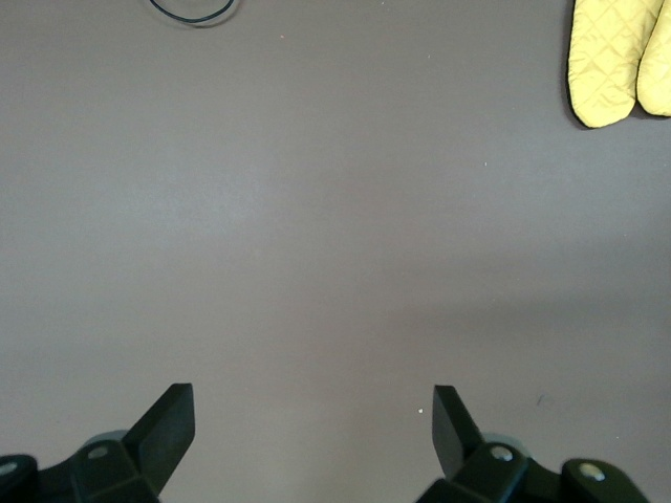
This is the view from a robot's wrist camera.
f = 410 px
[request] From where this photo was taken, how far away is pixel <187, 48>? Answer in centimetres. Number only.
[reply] 59.7
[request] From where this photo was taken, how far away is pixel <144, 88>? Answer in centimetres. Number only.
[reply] 60.1
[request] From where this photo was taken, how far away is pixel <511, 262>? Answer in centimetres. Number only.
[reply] 62.0
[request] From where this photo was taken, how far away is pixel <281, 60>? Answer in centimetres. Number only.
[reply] 59.9
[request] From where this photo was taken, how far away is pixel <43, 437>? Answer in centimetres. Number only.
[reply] 64.1
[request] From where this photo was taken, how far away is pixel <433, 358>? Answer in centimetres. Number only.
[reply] 63.1
